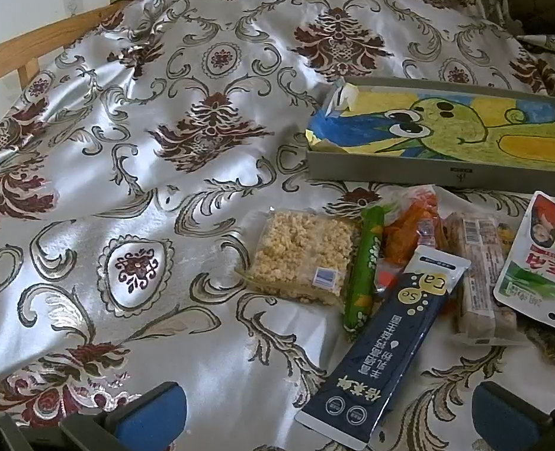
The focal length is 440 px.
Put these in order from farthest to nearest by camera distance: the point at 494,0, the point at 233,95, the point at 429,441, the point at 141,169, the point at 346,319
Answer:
the point at 494,0 → the point at 233,95 → the point at 141,169 → the point at 346,319 → the point at 429,441

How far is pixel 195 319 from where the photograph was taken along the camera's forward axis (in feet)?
1.01

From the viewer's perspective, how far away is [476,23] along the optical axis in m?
0.74

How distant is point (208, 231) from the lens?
391 mm

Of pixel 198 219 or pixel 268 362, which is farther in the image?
pixel 198 219

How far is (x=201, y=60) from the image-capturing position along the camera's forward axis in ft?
2.26

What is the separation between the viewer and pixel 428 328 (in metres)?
0.28

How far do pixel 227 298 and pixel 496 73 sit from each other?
618mm

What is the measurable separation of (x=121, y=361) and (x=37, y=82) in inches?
24.98

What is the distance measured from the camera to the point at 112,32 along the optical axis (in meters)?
0.81

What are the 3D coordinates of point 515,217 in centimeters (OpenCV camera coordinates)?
(23.2, -1.3, 39.5)

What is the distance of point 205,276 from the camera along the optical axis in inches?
13.47

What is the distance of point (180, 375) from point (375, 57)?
610mm

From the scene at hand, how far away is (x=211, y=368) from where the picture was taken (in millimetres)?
258

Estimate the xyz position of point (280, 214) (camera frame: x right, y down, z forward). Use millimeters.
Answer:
(3, -10, 391)

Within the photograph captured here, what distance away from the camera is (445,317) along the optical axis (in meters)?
0.30

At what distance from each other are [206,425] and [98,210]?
261 mm

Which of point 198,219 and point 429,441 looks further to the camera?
point 198,219

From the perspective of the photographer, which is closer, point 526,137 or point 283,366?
point 283,366

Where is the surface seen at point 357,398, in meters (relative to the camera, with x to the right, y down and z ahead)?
(0.046, 0.101, 0.244)

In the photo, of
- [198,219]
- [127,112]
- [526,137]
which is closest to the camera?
[198,219]

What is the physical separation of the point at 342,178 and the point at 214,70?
322 mm

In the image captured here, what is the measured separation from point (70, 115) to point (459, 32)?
25.67 inches
